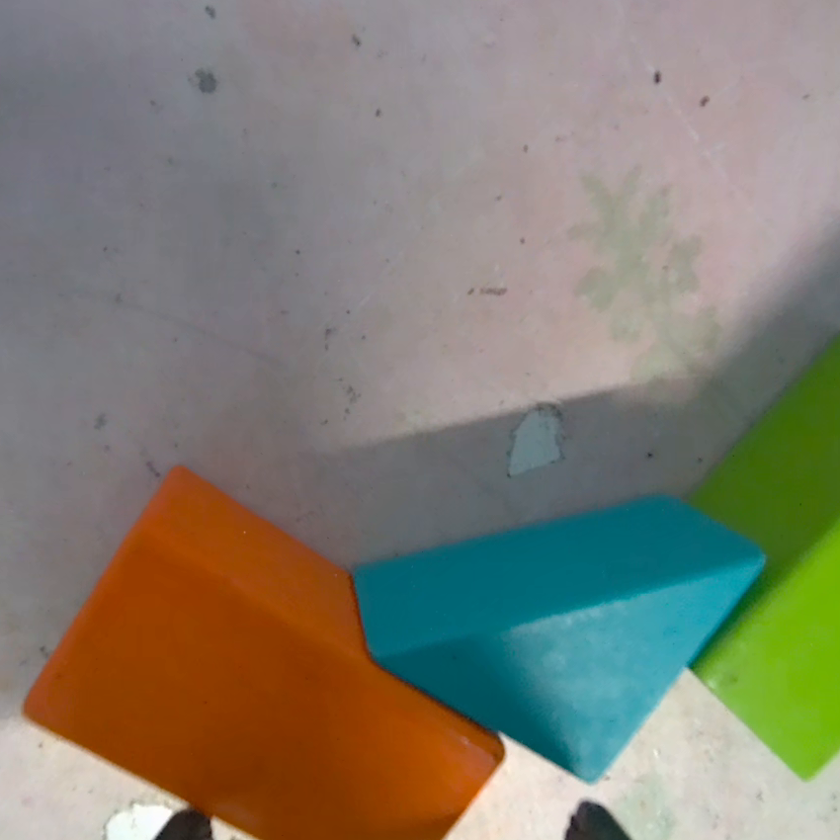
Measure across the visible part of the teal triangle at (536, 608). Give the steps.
Real size ≈ 3.9 cm
Edges: (471, 719), (594, 511)
Size in the image = sqrt((594 - 471)^2 + (719 - 511)^2) = 242 px
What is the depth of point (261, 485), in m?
0.106
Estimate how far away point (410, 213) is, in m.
0.100
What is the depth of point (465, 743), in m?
0.089
